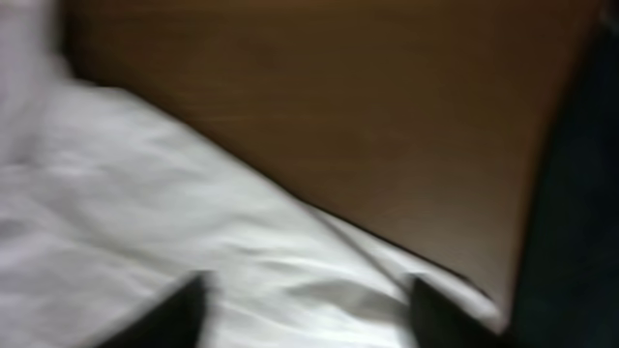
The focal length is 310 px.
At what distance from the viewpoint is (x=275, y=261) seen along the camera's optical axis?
289 mm

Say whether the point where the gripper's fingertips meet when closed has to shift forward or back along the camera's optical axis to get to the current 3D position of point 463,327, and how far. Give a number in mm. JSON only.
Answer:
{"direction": "back", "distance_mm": 29}

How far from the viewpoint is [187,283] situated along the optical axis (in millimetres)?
295

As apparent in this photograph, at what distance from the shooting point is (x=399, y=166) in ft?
0.910

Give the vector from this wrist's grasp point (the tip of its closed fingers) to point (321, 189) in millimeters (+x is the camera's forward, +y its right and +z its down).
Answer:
(187, 14, -20)

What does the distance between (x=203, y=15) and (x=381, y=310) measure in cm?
31.0

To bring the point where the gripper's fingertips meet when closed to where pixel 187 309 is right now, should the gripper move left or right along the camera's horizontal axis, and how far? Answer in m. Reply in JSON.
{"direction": "left", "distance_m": 0.026}

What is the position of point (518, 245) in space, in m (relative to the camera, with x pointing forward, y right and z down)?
(0.281, 0.192, 0.065)

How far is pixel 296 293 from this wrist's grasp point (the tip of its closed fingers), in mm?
212

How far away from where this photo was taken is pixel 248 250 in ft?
0.948

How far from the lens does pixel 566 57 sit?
265 millimetres

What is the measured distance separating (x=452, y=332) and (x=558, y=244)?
0.295 m

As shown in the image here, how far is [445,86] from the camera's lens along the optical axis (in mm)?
270

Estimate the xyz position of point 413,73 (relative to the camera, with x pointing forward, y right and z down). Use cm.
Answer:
(27.0, 9.2, -8.5)

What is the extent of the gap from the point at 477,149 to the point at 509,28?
105mm

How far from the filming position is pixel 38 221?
0.294 metres

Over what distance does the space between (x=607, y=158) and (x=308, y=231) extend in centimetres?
27.0

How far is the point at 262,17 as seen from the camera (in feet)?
0.885

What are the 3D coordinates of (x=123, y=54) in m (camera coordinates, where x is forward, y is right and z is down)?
(0.277, -0.163, -0.105)

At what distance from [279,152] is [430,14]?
0.176 meters

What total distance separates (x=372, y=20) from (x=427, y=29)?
48mm

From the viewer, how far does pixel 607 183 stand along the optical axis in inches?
10.77

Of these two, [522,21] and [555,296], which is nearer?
[522,21]
